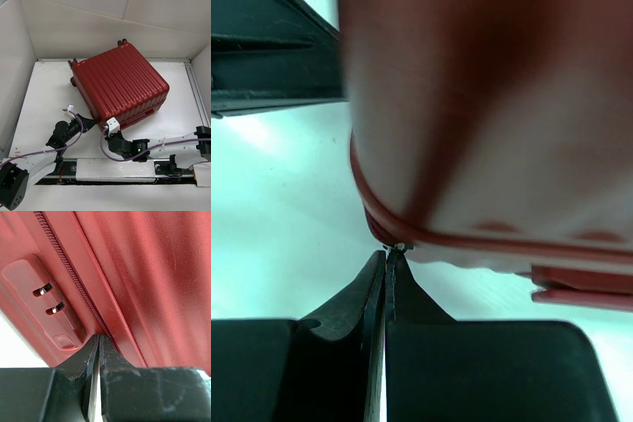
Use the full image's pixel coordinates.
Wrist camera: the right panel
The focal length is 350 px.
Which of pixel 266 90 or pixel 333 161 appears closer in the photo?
pixel 266 90

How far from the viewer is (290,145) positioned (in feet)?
0.890

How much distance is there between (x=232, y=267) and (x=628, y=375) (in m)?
0.287

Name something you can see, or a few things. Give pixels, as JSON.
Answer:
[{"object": "small pale glint", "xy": [400, 245]}]

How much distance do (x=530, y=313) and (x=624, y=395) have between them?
8.0 cm

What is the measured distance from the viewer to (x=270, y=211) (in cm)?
25.5

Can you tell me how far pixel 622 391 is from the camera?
240mm

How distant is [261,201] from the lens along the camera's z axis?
0.841 feet

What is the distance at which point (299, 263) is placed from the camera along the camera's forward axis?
24.6 centimetres

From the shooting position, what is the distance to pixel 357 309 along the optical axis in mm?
84

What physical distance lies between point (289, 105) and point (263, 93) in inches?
0.86

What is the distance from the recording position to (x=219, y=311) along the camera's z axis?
232mm

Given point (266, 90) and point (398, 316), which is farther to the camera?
point (266, 90)

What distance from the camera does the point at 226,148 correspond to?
0.266 metres

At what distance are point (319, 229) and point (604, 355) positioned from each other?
0.721 ft

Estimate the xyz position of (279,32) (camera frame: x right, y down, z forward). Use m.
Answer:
(-0.058, -0.073, 0.137)

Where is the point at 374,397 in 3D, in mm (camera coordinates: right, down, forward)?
(-9, 36, 65)

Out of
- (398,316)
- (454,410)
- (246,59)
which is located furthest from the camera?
(246,59)
